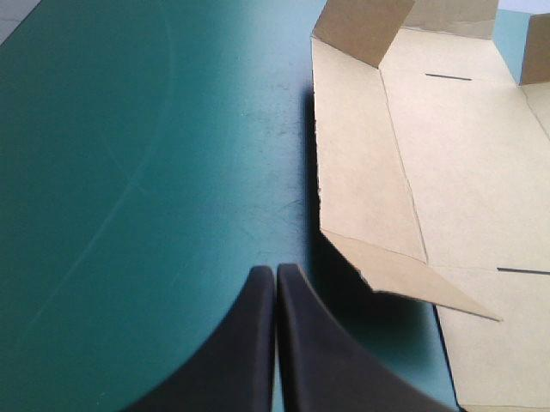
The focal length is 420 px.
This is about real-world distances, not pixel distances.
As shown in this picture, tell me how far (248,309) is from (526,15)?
0.804 m

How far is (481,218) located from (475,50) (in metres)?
0.317

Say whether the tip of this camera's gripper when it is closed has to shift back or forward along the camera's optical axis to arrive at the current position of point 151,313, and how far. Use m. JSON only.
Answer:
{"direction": "forward", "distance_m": 0.178}

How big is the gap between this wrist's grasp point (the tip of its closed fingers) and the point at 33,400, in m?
0.218

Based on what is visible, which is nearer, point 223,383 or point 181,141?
point 223,383

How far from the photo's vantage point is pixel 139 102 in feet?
1.432

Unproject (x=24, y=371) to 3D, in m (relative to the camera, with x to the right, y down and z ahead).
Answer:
(-0.151, 0.115, 0.263)

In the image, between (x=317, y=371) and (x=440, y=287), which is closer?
(x=317, y=371)

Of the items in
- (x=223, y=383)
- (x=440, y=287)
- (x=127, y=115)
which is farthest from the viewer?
(x=127, y=115)

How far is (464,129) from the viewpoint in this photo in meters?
0.484

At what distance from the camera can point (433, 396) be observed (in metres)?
0.290

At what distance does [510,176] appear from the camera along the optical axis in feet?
1.453

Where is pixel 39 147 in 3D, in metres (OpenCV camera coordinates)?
(-0.205, -0.033, 0.379)

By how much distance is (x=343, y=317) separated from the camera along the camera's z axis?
0.316 m

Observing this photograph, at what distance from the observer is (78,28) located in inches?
19.87

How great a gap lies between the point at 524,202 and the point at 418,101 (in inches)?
6.39

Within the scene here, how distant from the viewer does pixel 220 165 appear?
1.303 feet

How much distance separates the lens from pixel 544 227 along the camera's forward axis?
15.88 inches

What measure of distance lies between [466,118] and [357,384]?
494 mm

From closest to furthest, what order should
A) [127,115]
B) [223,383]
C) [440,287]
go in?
[223,383] → [440,287] → [127,115]

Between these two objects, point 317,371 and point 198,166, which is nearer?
point 317,371

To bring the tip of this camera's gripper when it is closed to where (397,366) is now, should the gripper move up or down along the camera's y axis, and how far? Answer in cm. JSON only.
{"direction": "down", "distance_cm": 9.5}

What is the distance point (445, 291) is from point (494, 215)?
14.9 cm

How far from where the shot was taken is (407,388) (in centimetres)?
6.3

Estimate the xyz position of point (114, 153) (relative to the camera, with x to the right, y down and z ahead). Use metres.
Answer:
(-0.142, -0.029, 0.387)

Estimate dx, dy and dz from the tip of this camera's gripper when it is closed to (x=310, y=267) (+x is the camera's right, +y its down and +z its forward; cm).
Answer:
(3.0, 3.5, 22.0)

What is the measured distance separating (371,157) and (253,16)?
288 millimetres
